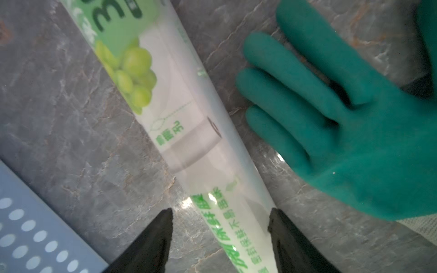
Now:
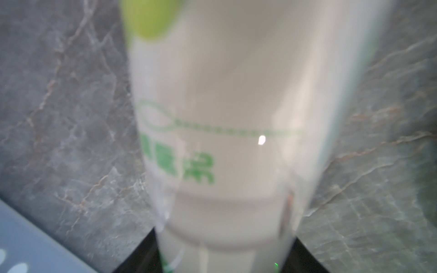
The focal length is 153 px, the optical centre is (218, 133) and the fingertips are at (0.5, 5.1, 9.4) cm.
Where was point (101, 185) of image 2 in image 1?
[83, 175]
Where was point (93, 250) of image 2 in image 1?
[87, 228]
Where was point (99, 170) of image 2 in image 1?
[80, 165]
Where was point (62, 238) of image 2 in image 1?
[69, 220]
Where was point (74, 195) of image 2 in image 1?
[70, 184]
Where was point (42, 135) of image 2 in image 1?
[52, 148]
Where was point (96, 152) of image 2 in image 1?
[77, 153]
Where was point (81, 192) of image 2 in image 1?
[74, 182]
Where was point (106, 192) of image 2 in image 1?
[86, 180]
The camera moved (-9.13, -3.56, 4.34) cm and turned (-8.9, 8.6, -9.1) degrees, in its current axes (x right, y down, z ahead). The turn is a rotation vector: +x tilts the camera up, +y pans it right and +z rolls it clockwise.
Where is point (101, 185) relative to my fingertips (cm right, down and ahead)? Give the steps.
Match in image 1: (83, 175)
Lens distortion: small
Without the rotation = (83, 175) rotated by (8.9, -8.6, 9.1) degrees = (35, 128)
Shift in x = 35 − 101 = -66 px
Pixels from centre = 35 − 218 = -183 px
Depth = (focal length × move right − pixels from centre × move ahead) ÷ shift = (153 × (-9.13) − (-183) × 4.34) ÷ (-66) = (-1396.89 − (-794.22)) ÷ (-66) = -602.67 ÷ (-66) = 9.1 cm
Right of the camera ≈ -6.9 cm
Down from the camera ≈ 2.9 cm
Offset = (right, down, depth) − fingertips = (-6.9, 2.9, 9.1) − (0.5, 5.1, 9.4) = (-7.4, -2.2, -0.3) cm
If I closed now, would that point be between the fingertips? no
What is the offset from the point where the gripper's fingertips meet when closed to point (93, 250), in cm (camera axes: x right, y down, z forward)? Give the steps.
Match in image 1: (87, 228)
Lens distortion: small
Without the rotation = (87, 228) rotated by (8.9, -8.6, 9.1) degrees = (40, 185)
Shift in y = 185 − 250 = -65 px
Pixels from centre = 185 − 133 = 52 px
Depth = (focal length × move down − pixels from centre × move ahead) ÷ shift = (153 × (-3.56) − 52 × 4.34) ÷ (-65) = (-544.68 − 225.68) ÷ (-65) = -770.36 ÷ (-65) = 11.9 cm
Right of the camera ≈ -9.8 cm
Down from the camera ≈ 8.5 cm
Offset = (right, down, depth) − fingertips = (-9.8, 8.5, 11.9) − (0.5, 5.1, 9.4) = (-10.3, 3.4, 2.5) cm
If I closed now, would that point be between the fingertips? no
